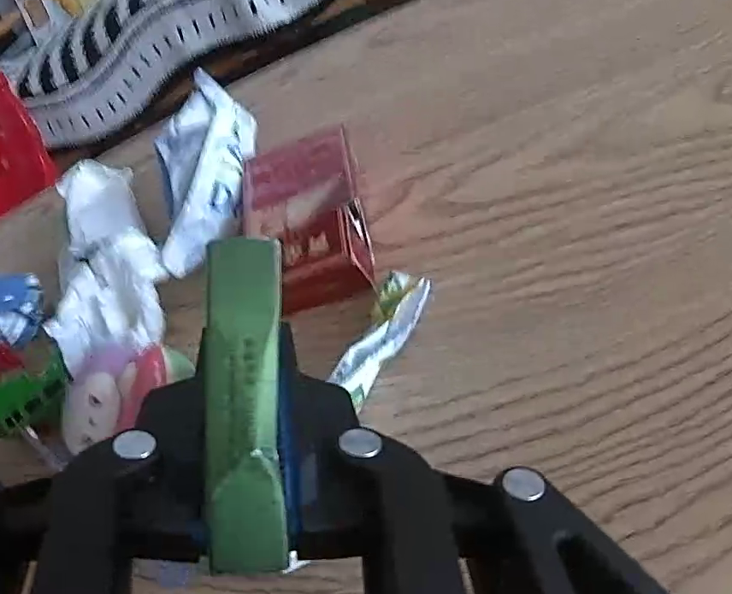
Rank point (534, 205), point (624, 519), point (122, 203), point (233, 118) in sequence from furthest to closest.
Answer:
point (122, 203), point (233, 118), point (534, 205), point (624, 519)

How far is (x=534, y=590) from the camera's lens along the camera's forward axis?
5.8 cm

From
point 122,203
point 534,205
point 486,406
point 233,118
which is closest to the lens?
point 486,406

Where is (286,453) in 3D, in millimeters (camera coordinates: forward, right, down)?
(81, -12, 25)

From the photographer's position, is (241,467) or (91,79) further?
(91,79)

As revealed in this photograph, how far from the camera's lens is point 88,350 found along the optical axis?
21.1cm

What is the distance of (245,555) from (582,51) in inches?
10.32

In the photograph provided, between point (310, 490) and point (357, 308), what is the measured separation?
128 millimetres

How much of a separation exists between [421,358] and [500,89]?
5.74 inches

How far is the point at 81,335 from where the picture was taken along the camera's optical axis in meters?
0.21

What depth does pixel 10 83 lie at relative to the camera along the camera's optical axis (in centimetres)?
85.5

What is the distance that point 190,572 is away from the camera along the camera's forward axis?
161 mm

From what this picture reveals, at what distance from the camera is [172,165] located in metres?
0.24

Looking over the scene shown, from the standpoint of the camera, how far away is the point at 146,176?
34.8cm

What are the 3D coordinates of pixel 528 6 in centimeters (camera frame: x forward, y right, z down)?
(27.4, 10.8, -16.7)

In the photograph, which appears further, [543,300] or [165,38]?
[165,38]

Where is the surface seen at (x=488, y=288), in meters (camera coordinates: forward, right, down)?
(0.186, 0.044, -0.002)

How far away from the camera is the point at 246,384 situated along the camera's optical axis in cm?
7.7

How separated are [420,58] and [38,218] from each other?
0.35 metres

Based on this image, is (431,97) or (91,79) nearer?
(431,97)

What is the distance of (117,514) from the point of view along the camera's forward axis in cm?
6.3

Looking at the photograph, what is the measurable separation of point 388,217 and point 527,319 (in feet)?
0.27

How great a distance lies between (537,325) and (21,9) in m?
1.58
